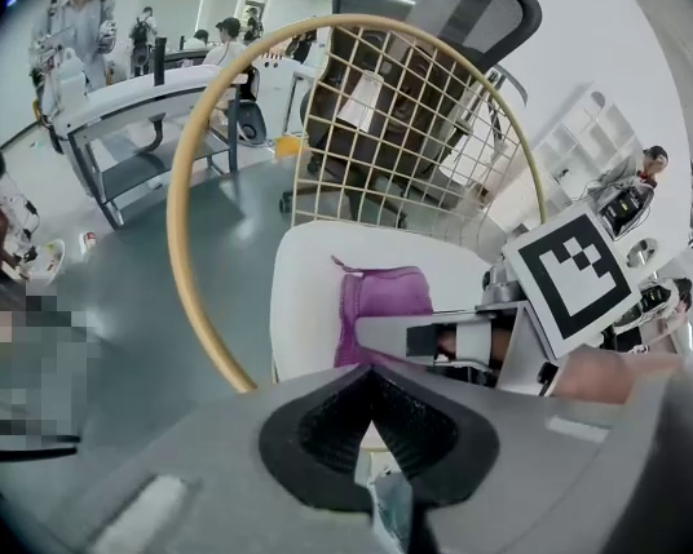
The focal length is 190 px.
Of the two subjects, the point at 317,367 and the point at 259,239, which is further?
the point at 259,239

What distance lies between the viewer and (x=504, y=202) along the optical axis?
1.562 metres

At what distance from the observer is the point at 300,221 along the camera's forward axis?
0.832 meters

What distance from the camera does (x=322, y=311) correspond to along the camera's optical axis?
0.180 metres

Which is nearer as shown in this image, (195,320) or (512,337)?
(512,337)

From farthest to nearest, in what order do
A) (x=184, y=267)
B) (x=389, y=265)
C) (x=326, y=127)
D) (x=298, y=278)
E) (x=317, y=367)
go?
1. (x=326, y=127)
2. (x=389, y=265)
3. (x=298, y=278)
4. (x=317, y=367)
5. (x=184, y=267)

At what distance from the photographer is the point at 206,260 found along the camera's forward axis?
627mm

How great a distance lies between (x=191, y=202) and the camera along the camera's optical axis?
0.731 m

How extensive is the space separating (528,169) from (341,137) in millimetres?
1951

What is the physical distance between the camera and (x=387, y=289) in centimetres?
17.2

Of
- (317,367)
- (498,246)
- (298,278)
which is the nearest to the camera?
(317,367)

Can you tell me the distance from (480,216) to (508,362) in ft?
7.235

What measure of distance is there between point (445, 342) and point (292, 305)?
12.4cm

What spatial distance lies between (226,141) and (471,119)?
139.5 centimetres

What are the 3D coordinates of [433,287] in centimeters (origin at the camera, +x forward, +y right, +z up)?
(28.1, 13.3, -1.6)

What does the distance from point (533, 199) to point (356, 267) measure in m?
2.268

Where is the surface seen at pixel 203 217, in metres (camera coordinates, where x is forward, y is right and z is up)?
(0.708, -0.597, 0.241)

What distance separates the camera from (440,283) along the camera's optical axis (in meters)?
0.289

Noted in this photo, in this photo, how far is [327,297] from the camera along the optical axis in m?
0.191

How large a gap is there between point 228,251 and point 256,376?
0.446 m

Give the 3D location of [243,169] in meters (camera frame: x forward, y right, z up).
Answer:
(0.919, -0.561, 0.569)

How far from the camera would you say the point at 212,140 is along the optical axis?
2.588ft

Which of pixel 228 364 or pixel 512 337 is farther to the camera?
pixel 228 364
